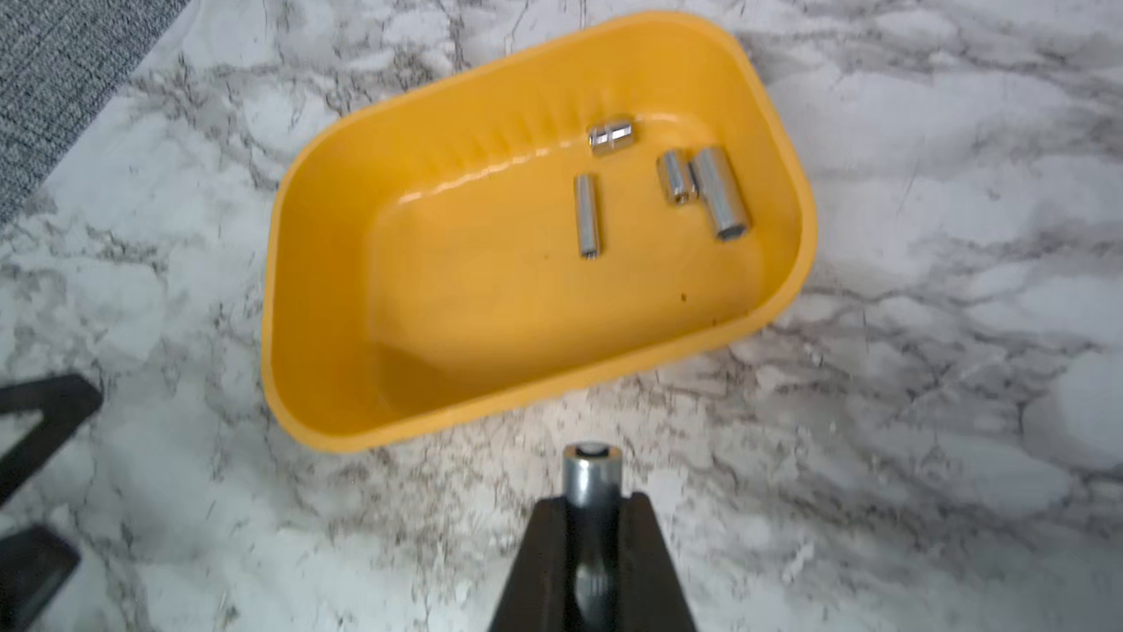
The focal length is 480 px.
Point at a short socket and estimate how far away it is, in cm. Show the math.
Position in the image: (676, 174)
Endpoints: (668, 151), (684, 203)
Size in the image = sqrt((684 - 668)**2 + (203 - 151)**2) = 54 px
Actual size ~ 2.8 cm
Depth = focal length * actual size / size in the image = 480 * 2.8 / 54 = 24.9 cm
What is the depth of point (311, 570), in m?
0.237
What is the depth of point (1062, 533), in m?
0.186
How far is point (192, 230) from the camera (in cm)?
34.2
